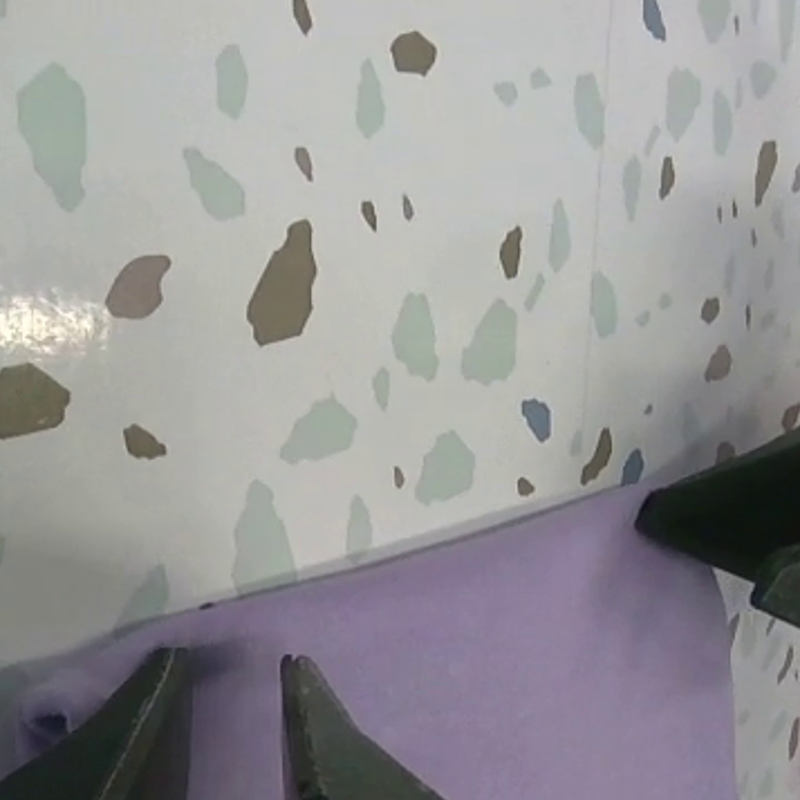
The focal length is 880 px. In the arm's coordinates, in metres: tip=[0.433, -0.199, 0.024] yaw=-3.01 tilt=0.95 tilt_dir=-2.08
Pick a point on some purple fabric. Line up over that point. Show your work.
Purple fabric: pixel (538, 664)
Where the gripper would land: (190, 655)
Offset right in the picture ≈ 0.104 m
Offset up in the picture ≈ -0.020 m
Picture right, in the arm's axes = (cos(yaw), sin(yaw)) = (cos(-3.01), sin(-3.01)) = (-0.991, -0.131)
Picture up, in the arm's axes = (-sin(yaw), cos(yaw)) = (0.131, -0.991)
Move = offset right × picture right + offset up × picture up = 0.104 × (-0.991, -0.131) + (-0.020) × (0.131, -0.991) = (-0.106, 0.006) m
Goal = tip + move = (0.433, -0.199) + (-0.106, 0.006) = (0.327, -0.193) m
Distance to move = √((-0.106)² + 0.006²) = 0.106 m
Lined up to begin with (within 0.02 m)? 0.106 ≥ 0.02, so no
